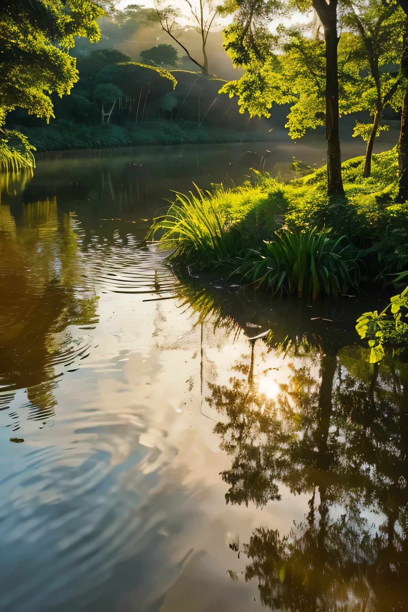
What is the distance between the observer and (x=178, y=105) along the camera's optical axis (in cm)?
5188

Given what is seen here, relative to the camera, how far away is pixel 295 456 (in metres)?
3.27

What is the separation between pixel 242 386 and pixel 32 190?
15.3m

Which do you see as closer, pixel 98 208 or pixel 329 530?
pixel 329 530

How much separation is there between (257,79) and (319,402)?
1117cm

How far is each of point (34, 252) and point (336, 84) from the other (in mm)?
6672

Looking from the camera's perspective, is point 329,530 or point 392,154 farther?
point 392,154

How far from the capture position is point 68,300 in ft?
20.7

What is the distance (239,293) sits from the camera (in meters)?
7.03

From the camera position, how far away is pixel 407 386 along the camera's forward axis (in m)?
4.25

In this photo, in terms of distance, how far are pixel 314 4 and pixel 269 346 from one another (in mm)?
7700

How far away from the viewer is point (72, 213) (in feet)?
43.4

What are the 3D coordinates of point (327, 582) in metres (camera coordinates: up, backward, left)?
(-1.35, -2.33, -0.60)

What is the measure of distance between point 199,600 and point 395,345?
377cm

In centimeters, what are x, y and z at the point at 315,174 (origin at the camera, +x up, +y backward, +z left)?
(421, -1532, -355)

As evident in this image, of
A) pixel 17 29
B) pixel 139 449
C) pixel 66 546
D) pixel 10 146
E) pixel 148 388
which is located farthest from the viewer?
pixel 10 146

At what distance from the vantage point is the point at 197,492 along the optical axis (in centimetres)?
290

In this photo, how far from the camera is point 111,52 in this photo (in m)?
48.5

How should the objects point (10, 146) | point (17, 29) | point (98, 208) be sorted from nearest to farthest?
point (98, 208), point (17, 29), point (10, 146)

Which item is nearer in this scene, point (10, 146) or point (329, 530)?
point (329, 530)

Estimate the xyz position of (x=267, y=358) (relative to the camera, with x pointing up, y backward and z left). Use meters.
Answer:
(-0.52, -4.81, -0.64)

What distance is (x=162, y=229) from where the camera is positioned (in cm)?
1144

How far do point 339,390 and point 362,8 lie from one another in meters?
14.1
